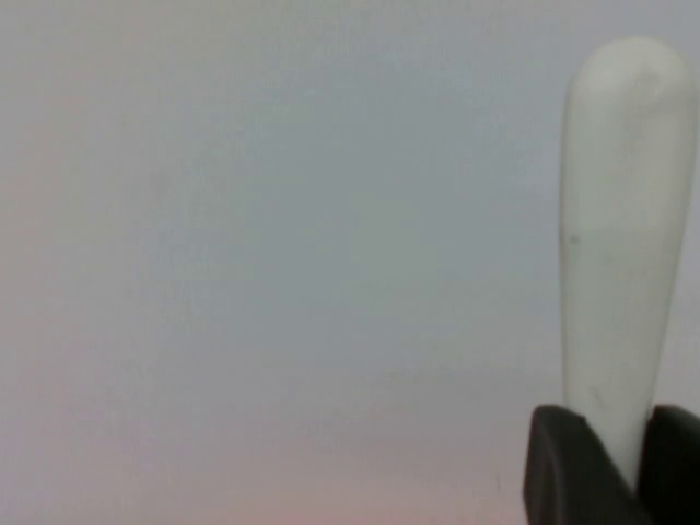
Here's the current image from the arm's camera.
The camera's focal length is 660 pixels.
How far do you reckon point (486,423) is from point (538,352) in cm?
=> 3.9 centimeters
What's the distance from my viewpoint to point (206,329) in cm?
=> 30.4 centimeters
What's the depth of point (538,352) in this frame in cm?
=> 27.0 centimeters
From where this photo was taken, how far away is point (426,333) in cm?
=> 28.0 centimeters
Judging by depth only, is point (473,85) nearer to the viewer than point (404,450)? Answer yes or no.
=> Yes
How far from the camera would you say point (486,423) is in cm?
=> 28.3 centimeters
